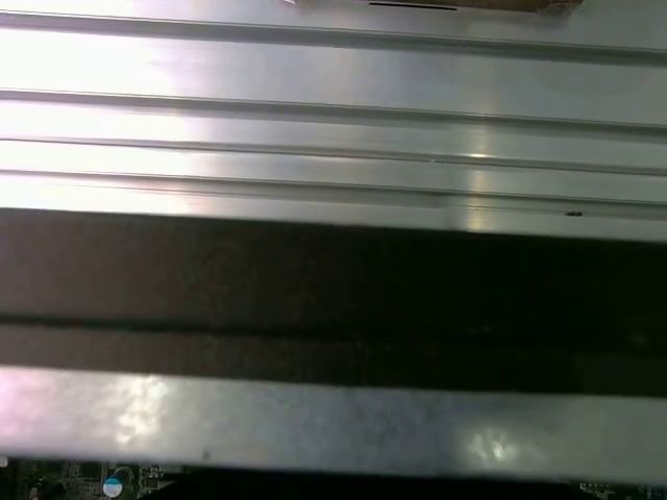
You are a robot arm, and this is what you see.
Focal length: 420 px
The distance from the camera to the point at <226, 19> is 8.2 inches.
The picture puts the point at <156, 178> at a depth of 8.2 inches.
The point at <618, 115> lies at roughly 8.4 inches from the camera.
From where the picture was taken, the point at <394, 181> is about 8.3 inches away.
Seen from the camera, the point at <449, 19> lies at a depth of 8.3 inches.
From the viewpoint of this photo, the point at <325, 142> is 8.3 inches away.
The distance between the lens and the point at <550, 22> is 8.3 inches.
